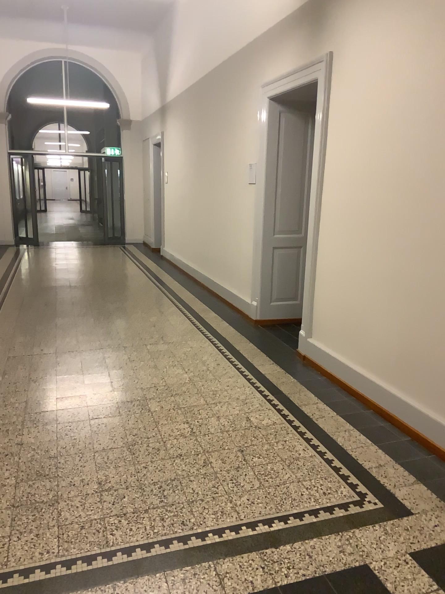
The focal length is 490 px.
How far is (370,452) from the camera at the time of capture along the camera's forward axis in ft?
9.36

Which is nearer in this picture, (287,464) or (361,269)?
(287,464)

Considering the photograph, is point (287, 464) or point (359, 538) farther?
point (287, 464)

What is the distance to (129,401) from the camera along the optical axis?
11.3ft

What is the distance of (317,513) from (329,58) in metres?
3.23

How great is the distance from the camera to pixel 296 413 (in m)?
3.34

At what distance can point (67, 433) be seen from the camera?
300cm

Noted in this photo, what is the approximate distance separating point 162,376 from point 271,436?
1197 mm

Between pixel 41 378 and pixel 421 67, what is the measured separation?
3.40 meters

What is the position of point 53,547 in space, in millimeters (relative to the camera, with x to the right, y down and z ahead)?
(-711, 1086, 2082)

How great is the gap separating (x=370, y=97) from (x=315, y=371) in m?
2.14

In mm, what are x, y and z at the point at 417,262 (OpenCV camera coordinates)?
(1189, -172, 2994)

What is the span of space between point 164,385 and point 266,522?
1.66 metres

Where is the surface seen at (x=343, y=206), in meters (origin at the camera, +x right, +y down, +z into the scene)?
(0.93, -0.64, 3.76)

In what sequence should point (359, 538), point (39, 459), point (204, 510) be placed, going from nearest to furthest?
1. point (359, 538)
2. point (204, 510)
3. point (39, 459)

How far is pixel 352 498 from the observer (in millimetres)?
2426

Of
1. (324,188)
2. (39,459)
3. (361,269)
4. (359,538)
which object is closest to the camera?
(359,538)

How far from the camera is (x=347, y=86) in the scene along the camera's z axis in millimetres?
3598

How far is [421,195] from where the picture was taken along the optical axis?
2.92 meters

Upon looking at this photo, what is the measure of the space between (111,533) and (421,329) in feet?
6.77

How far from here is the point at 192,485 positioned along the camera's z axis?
2.53m

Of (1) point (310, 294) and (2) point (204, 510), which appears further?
(1) point (310, 294)

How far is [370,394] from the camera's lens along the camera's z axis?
3.50m
